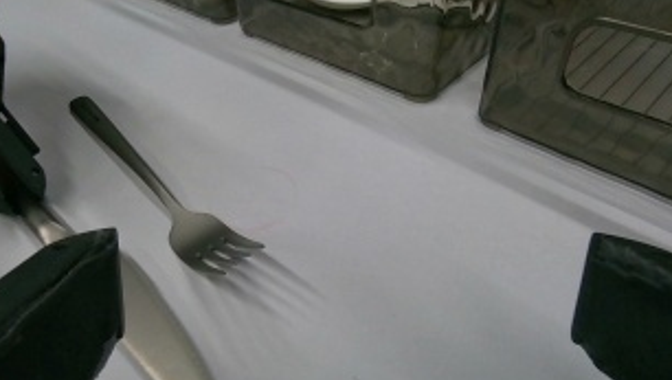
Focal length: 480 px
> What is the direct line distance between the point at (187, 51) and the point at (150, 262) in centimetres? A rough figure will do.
Close to 17cm.
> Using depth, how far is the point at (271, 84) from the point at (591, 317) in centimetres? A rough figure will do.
That's roughly 22cm.
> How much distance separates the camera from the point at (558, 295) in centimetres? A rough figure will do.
It's 17cm away.
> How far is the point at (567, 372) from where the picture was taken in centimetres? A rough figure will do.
Its depth is about 15cm.
